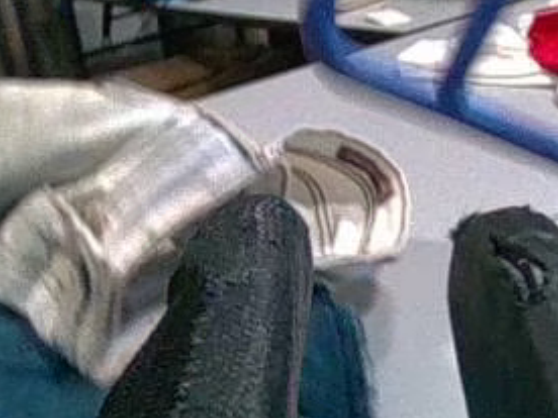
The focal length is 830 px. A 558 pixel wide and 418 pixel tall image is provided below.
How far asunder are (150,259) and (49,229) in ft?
0.211

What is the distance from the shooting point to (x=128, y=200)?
0.353 metres

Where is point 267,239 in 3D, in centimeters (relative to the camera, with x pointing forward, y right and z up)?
(8.6, -0.1, -0.3)

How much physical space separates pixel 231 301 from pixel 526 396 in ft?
0.089

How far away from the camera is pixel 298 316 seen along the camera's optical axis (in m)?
0.080

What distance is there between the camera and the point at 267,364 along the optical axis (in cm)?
7.0

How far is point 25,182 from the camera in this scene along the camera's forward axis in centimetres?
41.9

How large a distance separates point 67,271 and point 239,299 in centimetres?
30.1

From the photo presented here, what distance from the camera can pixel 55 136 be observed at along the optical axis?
40.8cm

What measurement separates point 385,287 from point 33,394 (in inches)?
9.55

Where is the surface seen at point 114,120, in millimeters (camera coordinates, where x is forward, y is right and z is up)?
(392, -77, 42)

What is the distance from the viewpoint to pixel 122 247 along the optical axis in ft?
1.114

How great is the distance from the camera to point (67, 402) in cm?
34.9

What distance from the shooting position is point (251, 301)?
0.249ft

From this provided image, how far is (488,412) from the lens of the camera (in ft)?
0.277

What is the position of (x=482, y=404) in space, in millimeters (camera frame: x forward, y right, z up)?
(86, 21, -20)
